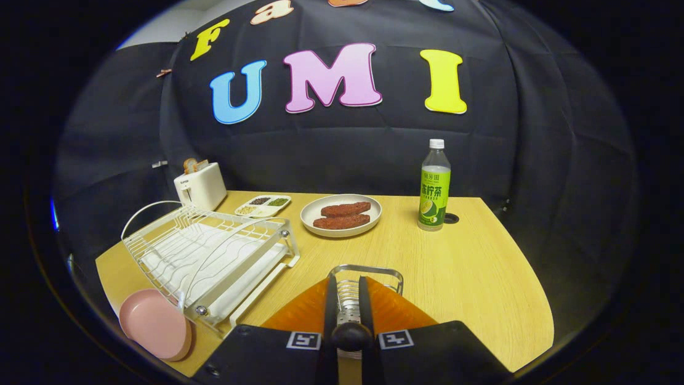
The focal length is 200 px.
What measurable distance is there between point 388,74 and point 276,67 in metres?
0.43

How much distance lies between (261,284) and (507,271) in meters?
0.41

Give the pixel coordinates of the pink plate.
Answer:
(155, 324)

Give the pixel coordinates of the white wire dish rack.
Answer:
(209, 257)

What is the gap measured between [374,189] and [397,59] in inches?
21.92

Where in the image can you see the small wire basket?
(367, 270)

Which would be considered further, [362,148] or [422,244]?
[362,148]

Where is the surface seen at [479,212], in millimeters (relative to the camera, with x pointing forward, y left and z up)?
(420, -346, -56)

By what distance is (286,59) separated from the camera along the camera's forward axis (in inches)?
23.33

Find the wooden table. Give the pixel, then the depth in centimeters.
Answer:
(474, 270), 25.6 centimeters

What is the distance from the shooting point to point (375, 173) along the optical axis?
0.69m

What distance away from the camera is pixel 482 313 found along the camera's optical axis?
169 mm

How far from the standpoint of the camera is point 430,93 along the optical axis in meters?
0.56

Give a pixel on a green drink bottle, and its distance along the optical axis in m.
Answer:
[435,186], 0.367 m

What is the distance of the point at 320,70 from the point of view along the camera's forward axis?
1.950 ft

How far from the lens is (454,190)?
669 millimetres

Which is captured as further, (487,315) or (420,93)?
(420,93)

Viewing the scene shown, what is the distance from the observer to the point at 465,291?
22.1 cm

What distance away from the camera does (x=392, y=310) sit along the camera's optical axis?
0.290 feet

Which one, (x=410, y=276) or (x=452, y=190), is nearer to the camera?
(x=410, y=276)

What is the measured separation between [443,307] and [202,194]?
71.0 cm

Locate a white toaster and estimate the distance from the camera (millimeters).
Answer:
(199, 185), 538 millimeters

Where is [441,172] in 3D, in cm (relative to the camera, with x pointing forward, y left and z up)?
(35.7, -19.3, 4.7)
